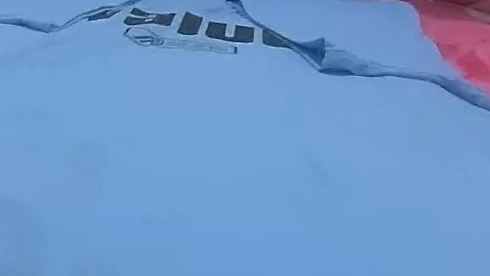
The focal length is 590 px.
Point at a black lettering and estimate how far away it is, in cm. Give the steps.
Position in the image: (243, 33)
Edge pixels: (206, 30), (254, 36)
Apparent size = sqrt((254 - 206)**2 + (36 - 30)**2) = 48 px
True size ~ 3.6 cm
Depth = focal length * true size / apparent size = 590 * 3.6 / 48 = 44.2 cm
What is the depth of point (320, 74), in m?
0.36
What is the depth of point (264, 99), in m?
0.31
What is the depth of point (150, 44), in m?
0.37
